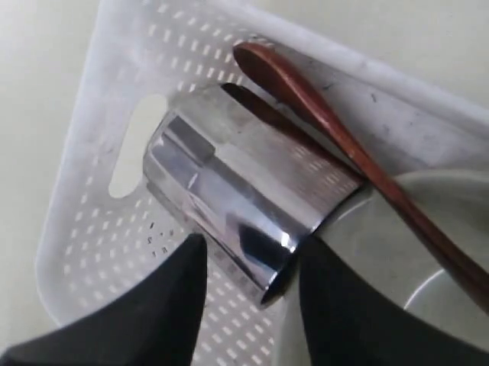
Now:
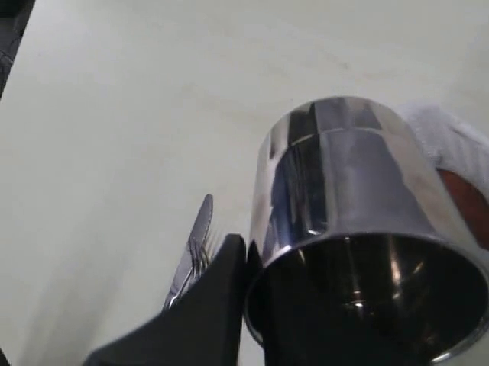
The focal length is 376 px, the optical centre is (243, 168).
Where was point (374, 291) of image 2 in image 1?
moved
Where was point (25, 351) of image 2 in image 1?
out of view
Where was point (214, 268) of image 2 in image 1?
on the gripper
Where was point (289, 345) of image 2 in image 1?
on the gripper
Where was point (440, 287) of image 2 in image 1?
moved
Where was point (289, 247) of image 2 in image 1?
moved
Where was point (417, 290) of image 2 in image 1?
moved
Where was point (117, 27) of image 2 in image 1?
out of view
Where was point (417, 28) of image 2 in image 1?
out of view
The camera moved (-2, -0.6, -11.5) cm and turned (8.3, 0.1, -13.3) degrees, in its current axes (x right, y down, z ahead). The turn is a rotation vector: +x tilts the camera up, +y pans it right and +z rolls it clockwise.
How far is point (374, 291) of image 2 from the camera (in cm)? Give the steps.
In image 1: it moved, so can't triangulate
Estimated depth ≈ 13.8 cm
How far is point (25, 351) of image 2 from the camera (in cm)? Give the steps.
In image 1: out of view, so can't triangulate
Estimated depth ≈ 49.0 cm
